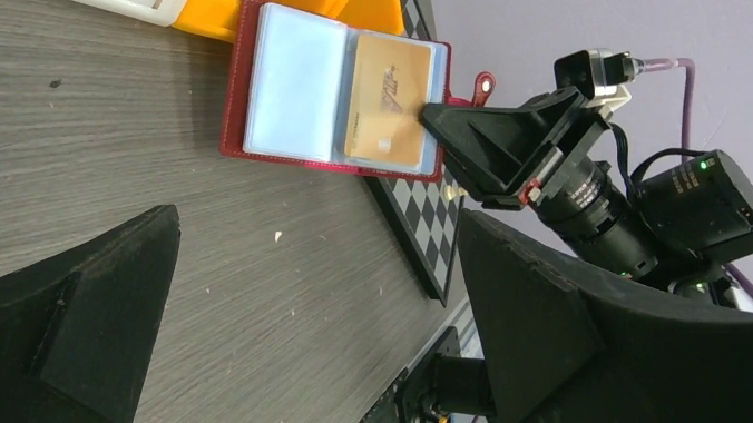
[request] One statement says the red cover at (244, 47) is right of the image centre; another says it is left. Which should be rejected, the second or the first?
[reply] The first.
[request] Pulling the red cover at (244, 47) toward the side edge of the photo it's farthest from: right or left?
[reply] Right.
